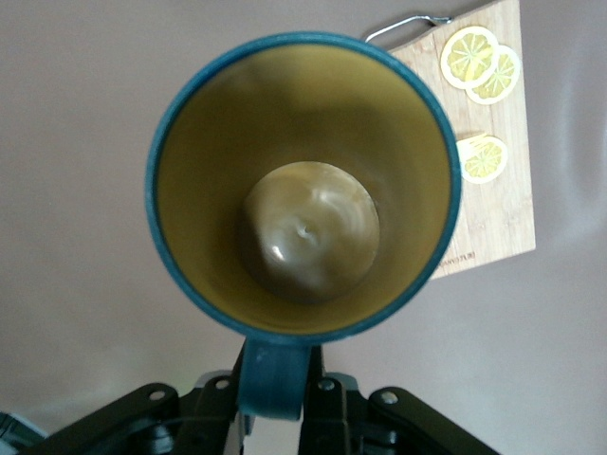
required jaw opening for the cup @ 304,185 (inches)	3.3
